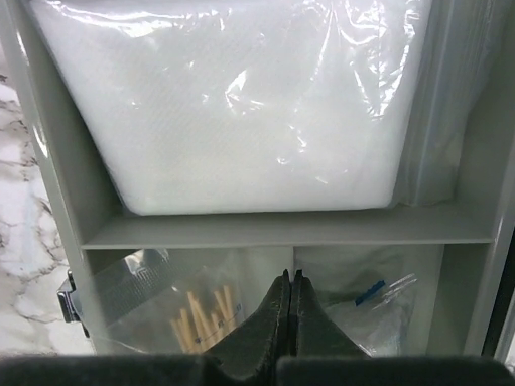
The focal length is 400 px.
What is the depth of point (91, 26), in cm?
10.4
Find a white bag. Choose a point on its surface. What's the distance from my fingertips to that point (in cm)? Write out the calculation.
Where the fingertips would meet: at (293, 285), depth ≈ 14.9 cm
White bag: at (237, 100), depth ≈ 11.5 cm
Ahead = object depth - fingertip depth = 11.5 - 14.9 = -3.4 cm
Right of the fingertips ≈ -1.5 cm
Down from the fingertips ≈ -5.8 cm
Straight-line distance = √(ahead² + right² + down²) = √((-3.4)² + (-1.5)² + (-5.8)²) = 6.9 cm
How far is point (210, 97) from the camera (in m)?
0.114
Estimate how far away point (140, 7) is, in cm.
10.3
